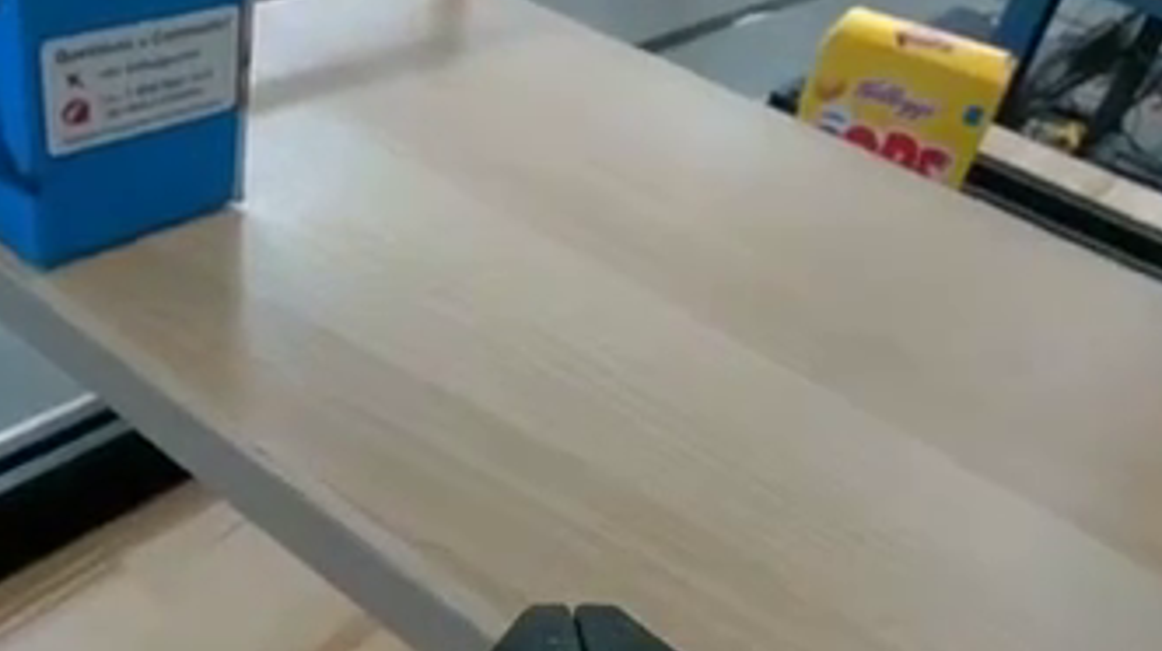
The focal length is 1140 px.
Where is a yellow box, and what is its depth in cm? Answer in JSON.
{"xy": [904, 85], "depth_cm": 44.8}
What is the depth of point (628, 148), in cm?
26.1
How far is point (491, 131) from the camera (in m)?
0.256
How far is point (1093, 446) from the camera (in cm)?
19.9
